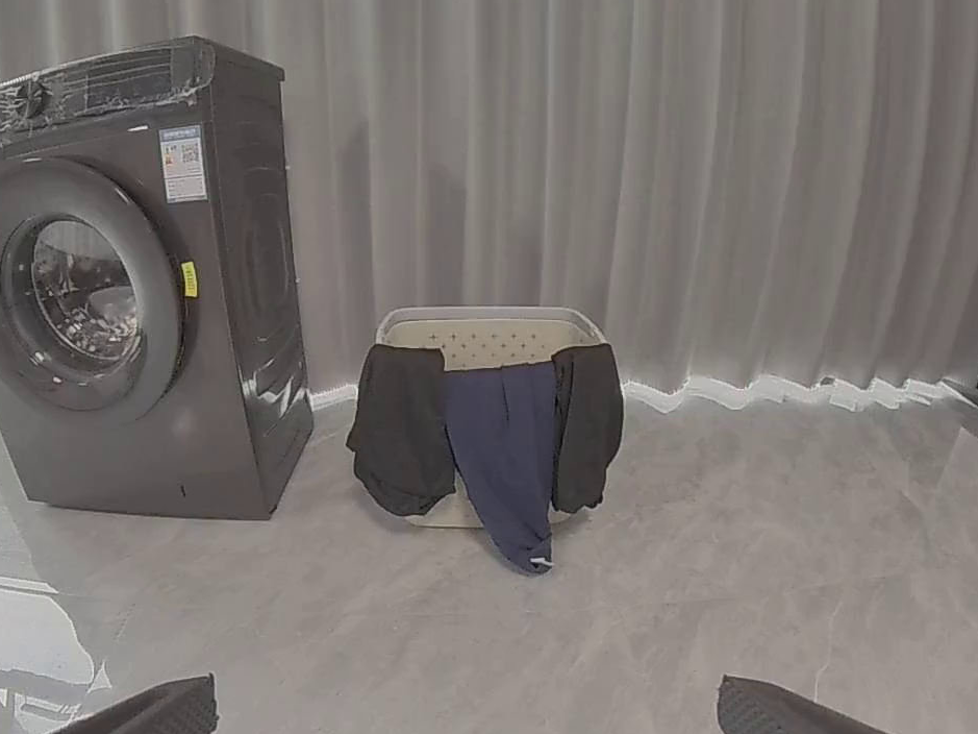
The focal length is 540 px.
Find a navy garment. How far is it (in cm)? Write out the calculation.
Position in the image: (497, 409)
Opposite edges: (499, 368), (499, 548)
Size in the image = 548 − 368 = 180 px
Physical size ≈ 30.5 cm
Depth = focal length × physical size ÷ size in the image = 540 × 30.5 ÷ 180 = 91.5 cm
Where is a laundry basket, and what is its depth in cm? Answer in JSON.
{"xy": [476, 337], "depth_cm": 108.2}
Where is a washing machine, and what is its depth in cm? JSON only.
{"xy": [108, 197], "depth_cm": 72.5}
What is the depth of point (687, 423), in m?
1.36
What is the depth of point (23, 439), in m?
0.94
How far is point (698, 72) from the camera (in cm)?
110.6
